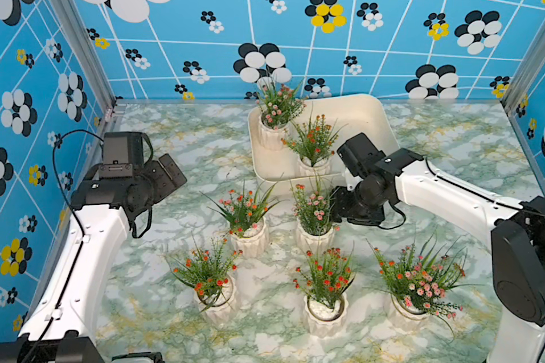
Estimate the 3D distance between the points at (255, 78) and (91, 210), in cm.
74.0
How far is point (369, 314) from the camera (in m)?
0.852
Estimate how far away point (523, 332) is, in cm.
55.4
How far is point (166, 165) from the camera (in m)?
0.769
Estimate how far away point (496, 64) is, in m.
1.171
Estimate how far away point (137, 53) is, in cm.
114.6
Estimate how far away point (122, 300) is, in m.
0.870
